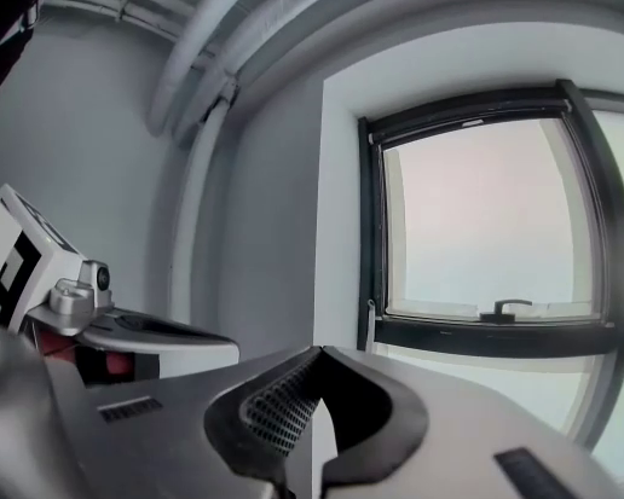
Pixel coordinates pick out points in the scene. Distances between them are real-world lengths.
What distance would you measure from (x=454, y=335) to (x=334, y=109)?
878mm

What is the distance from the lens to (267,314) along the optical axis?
569 mm

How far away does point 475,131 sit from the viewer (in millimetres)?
482

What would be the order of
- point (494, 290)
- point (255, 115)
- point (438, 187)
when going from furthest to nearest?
point (255, 115)
point (438, 187)
point (494, 290)

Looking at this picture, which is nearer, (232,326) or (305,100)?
(305,100)

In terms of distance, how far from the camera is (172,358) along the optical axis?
0.077m

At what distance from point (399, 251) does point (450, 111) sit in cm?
58.5

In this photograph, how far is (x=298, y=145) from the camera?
1.893ft

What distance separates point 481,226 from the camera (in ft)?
1.548

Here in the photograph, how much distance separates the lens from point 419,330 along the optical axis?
1.687 ft

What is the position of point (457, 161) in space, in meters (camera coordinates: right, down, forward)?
(0.538, -0.342, 0.534)

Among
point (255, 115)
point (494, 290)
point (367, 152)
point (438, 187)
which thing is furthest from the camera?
point (255, 115)

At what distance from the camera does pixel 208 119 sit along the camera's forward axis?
32.29 inches

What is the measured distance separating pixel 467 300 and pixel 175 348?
0.726 m

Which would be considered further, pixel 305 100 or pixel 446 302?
pixel 305 100

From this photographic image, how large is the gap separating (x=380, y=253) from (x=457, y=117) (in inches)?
23.28

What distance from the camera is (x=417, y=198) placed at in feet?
2.081

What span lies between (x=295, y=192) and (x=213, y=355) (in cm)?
50.6

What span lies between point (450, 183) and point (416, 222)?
20.0 centimetres

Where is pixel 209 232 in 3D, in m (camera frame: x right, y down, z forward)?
(-0.583, -0.101, 0.981)

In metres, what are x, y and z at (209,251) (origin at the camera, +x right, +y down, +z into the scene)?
(-0.578, 0.009, 0.971)

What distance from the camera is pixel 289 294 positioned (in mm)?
507
